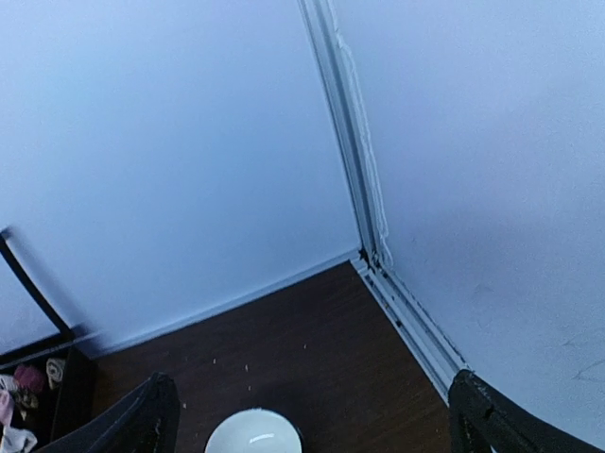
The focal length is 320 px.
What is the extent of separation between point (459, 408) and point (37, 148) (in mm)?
516

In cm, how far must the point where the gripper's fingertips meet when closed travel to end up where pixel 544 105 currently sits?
19.1

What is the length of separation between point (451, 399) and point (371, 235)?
1.415 feet

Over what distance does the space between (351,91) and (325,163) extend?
0.122 meters

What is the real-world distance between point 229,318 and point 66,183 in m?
0.339

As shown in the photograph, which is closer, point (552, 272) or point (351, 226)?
point (552, 272)

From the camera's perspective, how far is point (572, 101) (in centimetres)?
12.2

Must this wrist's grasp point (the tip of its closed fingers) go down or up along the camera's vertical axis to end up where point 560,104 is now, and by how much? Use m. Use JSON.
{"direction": "up", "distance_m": 0.122}

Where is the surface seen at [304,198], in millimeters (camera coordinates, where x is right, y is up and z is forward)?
(-4, 40, 490)

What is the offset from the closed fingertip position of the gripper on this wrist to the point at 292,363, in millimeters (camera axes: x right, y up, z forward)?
(-22, -140, 327)

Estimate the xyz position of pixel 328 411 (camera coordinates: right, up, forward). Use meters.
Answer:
(0.026, -0.230, 0.347)

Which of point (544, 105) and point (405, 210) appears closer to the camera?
point (544, 105)

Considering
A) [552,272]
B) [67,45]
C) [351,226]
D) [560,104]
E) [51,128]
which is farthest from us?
[351,226]

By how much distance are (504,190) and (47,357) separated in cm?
73.5

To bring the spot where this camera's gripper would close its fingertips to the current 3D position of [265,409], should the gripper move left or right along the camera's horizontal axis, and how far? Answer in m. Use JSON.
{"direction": "left", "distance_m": 0.056}

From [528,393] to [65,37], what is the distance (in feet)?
2.191

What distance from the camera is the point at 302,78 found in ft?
1.303

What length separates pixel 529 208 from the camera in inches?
7.42

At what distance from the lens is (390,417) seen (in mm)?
320

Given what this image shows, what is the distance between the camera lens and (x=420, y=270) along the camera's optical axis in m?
0.413

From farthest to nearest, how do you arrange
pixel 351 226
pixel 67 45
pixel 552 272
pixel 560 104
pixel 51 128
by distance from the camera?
pixel 351 226 → pixel 51 128 → pixel 67 45 → pixel 552 272 → pixel 560 104

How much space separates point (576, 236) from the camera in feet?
0.500

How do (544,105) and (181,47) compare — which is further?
(181,47)

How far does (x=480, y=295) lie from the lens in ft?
0.961

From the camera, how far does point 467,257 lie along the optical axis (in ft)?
0.969

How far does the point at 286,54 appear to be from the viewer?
374mm

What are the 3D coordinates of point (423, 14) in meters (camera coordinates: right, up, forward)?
(0.090, 0.163, 0.201)
